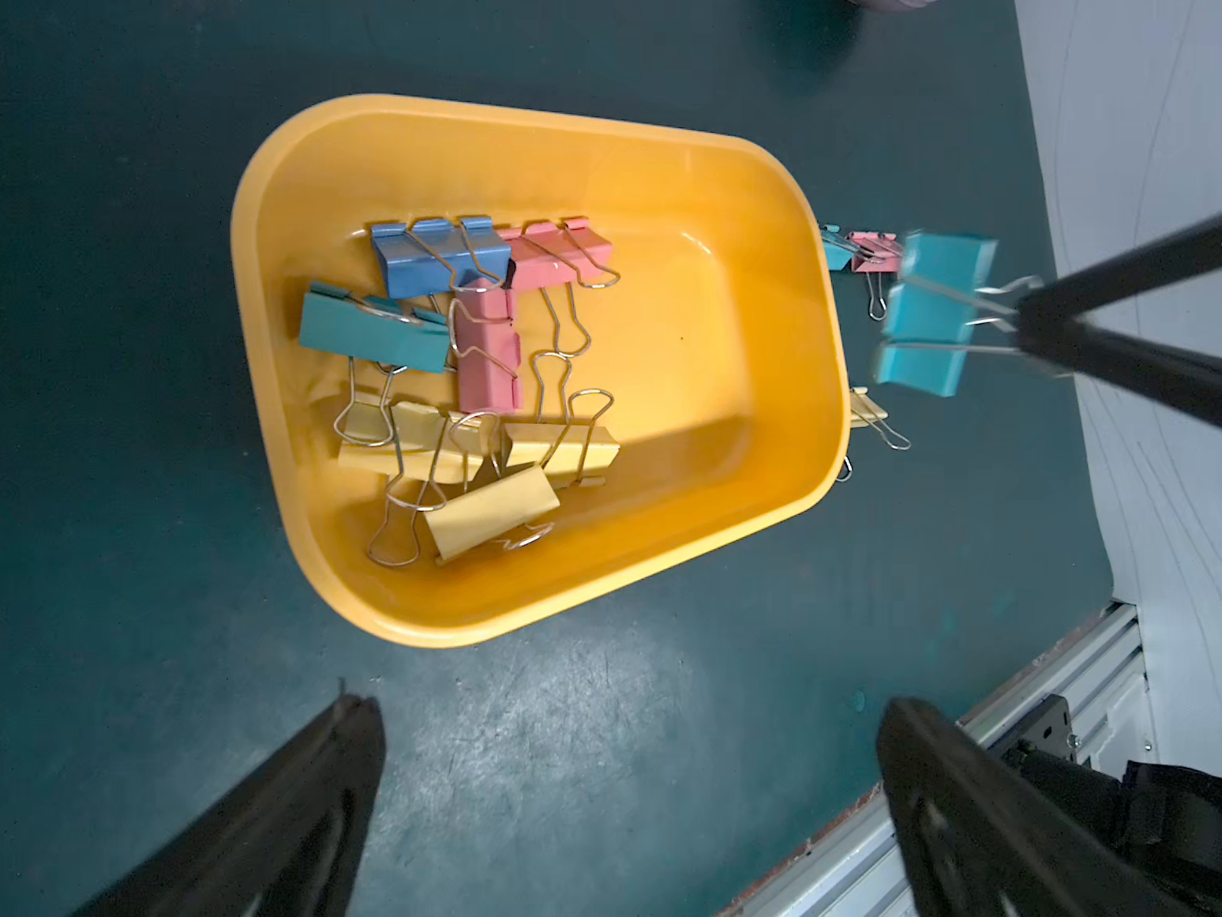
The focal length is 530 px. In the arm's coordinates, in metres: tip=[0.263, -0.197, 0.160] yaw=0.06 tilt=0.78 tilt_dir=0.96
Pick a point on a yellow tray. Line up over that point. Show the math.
Yellow tray: pixel (716, 358)
Where the gripper would land: (497, 632)
Error right in the picture: about 0.140 m
Error up in the picture: about 0.111 m
Picture right, in the arm's axes = (cos(yaw), sin(yaw)) = (cos(0.06), sin(0.06)) = (0.998, 0.060)
Picture up, in the arm's axes = (-sin(yaw), cos(yaw)) = (-0.060, 0.998)
Move = error right * picture right + error up * picture up = 0.140 * (0.998, 0.060) + 0.111 * (-0.060, 0.998) = (0.133, 0.119) m
New position = tip + move = (0.263, -0.197) + (0.133, 0.119) = (0.396, -0.078) m
Length of the move = sqrt(0.133^2 + 0.119^2) = 0.178 m
Lined up before moving (within 0.02 m)? 0.178 >= 0.02, so no
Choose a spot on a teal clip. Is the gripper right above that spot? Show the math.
Teal clip: pixel (358, 326)
Where the gripper would land: (497, 632)
Error right in the picture: about -0.040 m
Error up in the picture: about 0.097 m
Picture right, in the arm's axes = (cos(yaw), sin(yaw)) = (cos(0.06), sin(0.06)) = (0.998, 0.060)
Picture up, in the arm's axes = (-sin(yaw), cos(yaw)) = (-0.060, 0.998)
Move = error right * picture right + error up * picture up = -0.040 * (0.998, 0.060) + 0.097 * (-0.060, 0.998) = (-0.046, 0.094) m
New position = tip + move = (0.263, -0.197) + (-0.046, 0.094) = (0.217, -0.103) m
Length of the move = sqrt((-0.046)^2 + 0.094^2) = 0.105 m
Lined up (within 0.02 m)? 0.105 >= 0.02, so no
